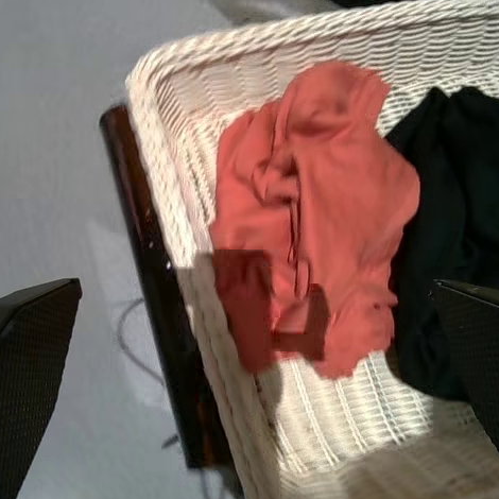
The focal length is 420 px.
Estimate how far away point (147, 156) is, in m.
0.249
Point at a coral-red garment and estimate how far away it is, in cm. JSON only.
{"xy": [313, 206], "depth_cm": 23.5}
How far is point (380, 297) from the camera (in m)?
0.277
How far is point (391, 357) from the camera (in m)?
0.290
